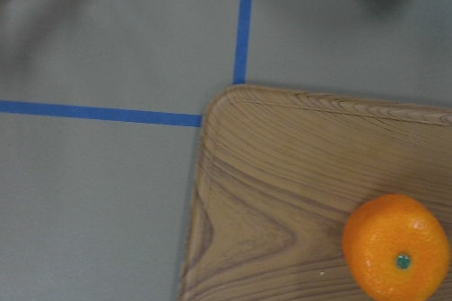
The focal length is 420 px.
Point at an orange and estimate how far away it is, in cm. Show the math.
Pixel: (396, 249)
Edge pixels: (353, 273), (442, 228)
Apparent size = √((442 − 353)² + (273 − 228)²) = 100 px
True size ≈ 6.9 cm
Distance from the camera = focal length × true size / apparent size = 420 × 6.9 / 100 = 29.0 cm
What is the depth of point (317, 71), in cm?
34.4
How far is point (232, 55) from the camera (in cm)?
34.6
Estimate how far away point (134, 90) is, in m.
0.346
